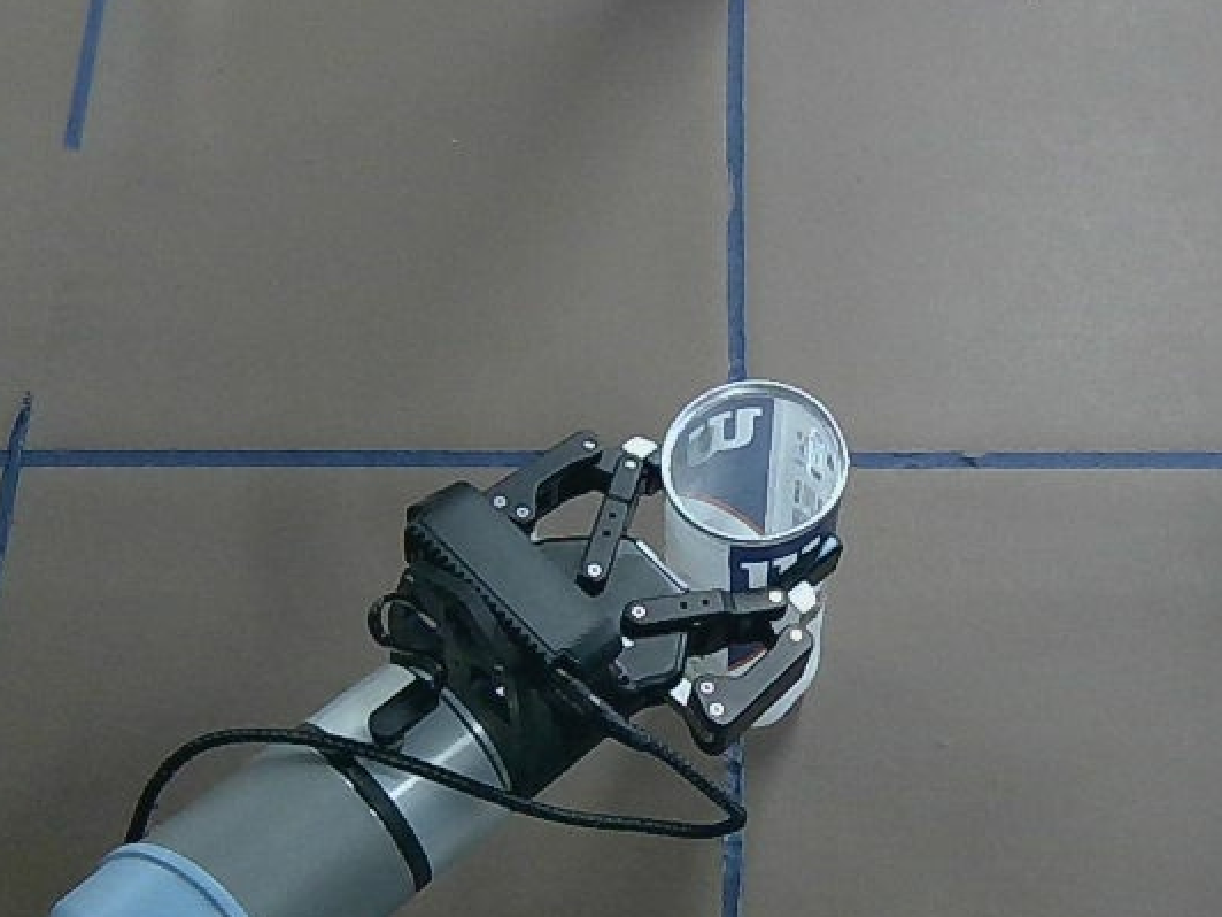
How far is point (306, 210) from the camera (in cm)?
95.2
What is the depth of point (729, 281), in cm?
93.6
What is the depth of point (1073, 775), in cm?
83.1
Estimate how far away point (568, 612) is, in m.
0.539
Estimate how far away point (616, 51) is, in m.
0.994
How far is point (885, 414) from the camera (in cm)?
90.4
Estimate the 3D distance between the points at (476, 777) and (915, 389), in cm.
42.8
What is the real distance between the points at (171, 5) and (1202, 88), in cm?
63.7
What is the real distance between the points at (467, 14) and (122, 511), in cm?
38.3
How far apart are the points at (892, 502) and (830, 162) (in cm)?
23.0
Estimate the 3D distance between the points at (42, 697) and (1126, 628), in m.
0.577
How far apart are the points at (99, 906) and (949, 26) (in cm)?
75.0
